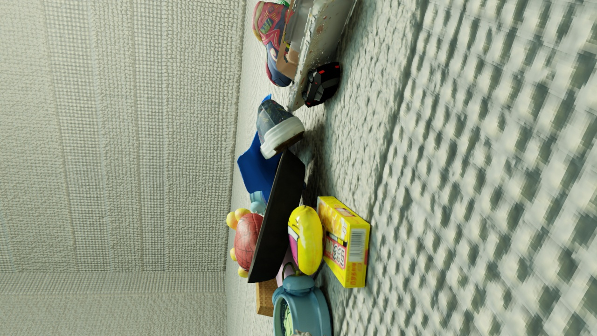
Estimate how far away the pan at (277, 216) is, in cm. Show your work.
Endpoints: (295, 155), (259, 282)
Physical span: about 23.7 cm
Span in pixels = sqrt((295 - 259)^2 + (282 - 155)^2) = 132 px
Focal length: about 430 px
Depth = focal length * physical span / span in pixels = 430 * 23.7 / 132 = 77.2 cm
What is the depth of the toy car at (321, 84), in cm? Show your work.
Endpoints: (338, 62), (307, 106)
Physical span: about 8.0 cm
Span in pixels = sqrt((338 - 307)^2 + (106 - 62)^2) = 54 px
Depth = focal length * physical span / span in pixels = 430 * 8.0 / 54 = 63.7 cm
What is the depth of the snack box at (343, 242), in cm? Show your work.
Endpoints: (333, 196), (346, 288)
Physical span: about 11.9 cm
Span in pixels = sqrt((346 - 333)^2 + (288 - 196)^2) = 93 px
Depth = focal length * physical span / span in pixels = 430 * 11.9 / 93 = 55.0 cm
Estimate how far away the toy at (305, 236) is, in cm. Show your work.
Endpoints: (305, 205), (305, 274)
Physical span: about 9.3 cm
Span in pixels = 274 - 205 = 69 px
Depth = focal length * physical span / span in pixels = 430 * 9.3 / 69 = 58.0 cm
